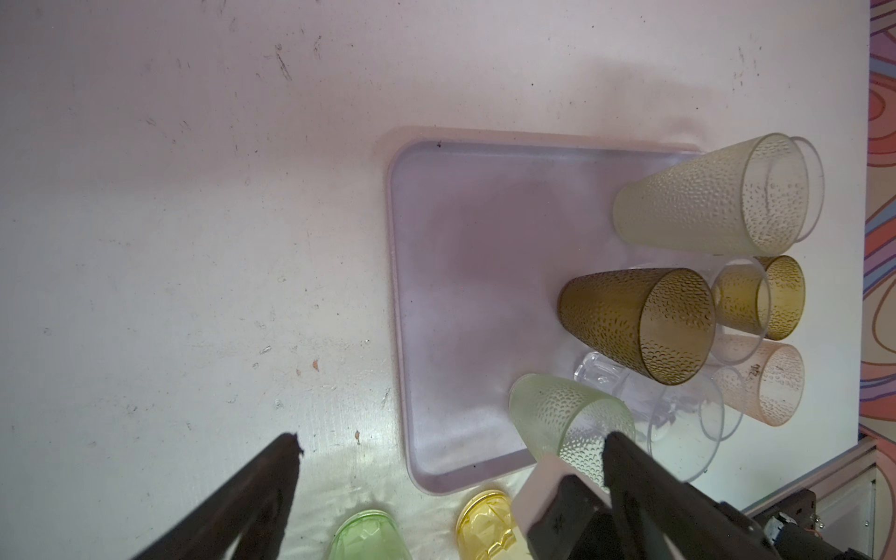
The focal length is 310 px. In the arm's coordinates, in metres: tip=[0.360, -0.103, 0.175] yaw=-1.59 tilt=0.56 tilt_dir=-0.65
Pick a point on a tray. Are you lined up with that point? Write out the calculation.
Tray: at (465, 290)
Where the gripper would land: (378, 340)
Gap right in the picture ≈ 0.072 m
Gap up in the picture ≈ 0.035 m
Picture right, in the arm's axes = (cos(yaw), sin(yaw)) = (cos(-1.59), sin(-1.59)) = (-0.019, -1.000)
Picture up, in the arm's axes = (-sin(yaw), cos(yaw)) = (1.000, -0.019)
Move = gap right × picture right + gap up × picture up = 0.072 × (-0.019, -1.000) + 0.035 × (1.000, -0.019) = (0.034, -0.073) m
Target = tip + move = (0.360, -0.103) + (0.034, -0.073) = (0.394, -0.176) m
Distance to move = √(0.034² + (-0.073)²) = 0.081 m
Lined up (within 0.02 m)? 0.081 ≥ 0.02, so no
